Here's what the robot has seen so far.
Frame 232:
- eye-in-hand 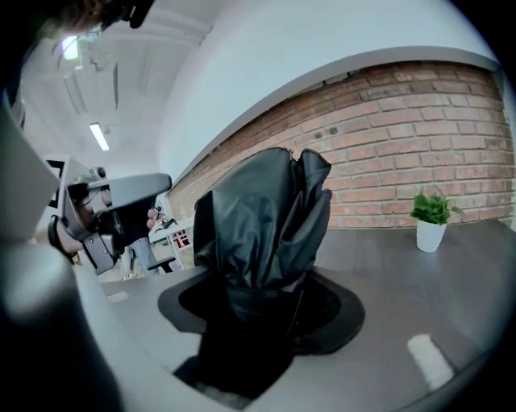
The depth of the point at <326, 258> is 34.3 centimeters.
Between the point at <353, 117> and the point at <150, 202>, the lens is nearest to the point at <150, 202>.
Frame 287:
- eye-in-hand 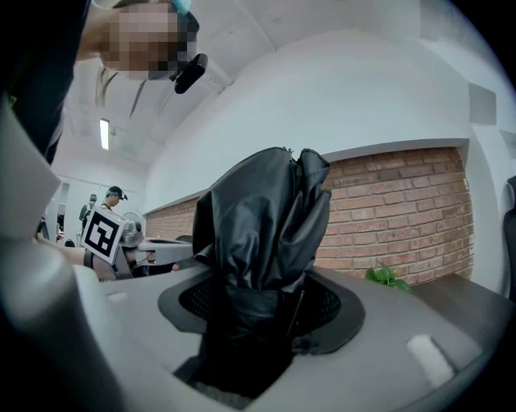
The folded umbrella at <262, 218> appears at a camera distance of 8.2 centimeters.
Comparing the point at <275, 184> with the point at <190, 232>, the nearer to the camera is the point at <275, 184>.
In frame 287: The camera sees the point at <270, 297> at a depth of 7.5 centimeters.
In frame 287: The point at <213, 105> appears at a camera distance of 113.4 centimeters.
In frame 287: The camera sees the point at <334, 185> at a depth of 56.2 centimeters.
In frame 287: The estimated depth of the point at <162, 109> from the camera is 143.2 centimeters.
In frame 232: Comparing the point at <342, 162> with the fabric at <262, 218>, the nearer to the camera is the fabric at <262, 218>.
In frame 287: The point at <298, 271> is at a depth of 7.8 centimeters.
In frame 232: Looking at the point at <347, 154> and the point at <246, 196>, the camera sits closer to the point at <246, 196>.
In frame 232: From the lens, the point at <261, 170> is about 8.3 centimeters away.
